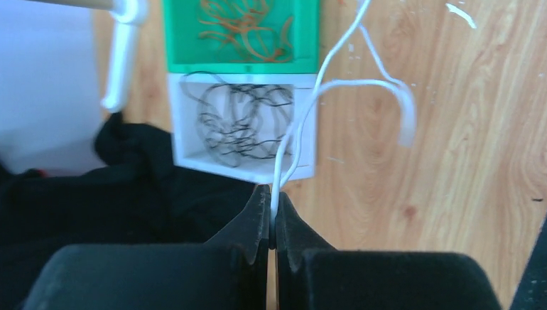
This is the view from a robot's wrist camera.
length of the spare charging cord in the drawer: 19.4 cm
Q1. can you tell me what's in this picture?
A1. a dark gripper is holding a pale cable over a wood-look table, with a green bin of orange strands, a white bin of dark strands and some black fabric nearby.

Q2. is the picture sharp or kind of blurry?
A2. fairly blurry overall

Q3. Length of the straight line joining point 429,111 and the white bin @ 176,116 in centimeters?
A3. 29.8 centimeters

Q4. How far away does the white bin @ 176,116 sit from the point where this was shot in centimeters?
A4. 39.6 centimeters

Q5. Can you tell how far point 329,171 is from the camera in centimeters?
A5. 38.9 centimeters

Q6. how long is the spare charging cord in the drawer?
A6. the spare charging cord is 19.4 cm long.

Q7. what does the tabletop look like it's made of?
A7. it looks like wood, with visible grain and a few knots.

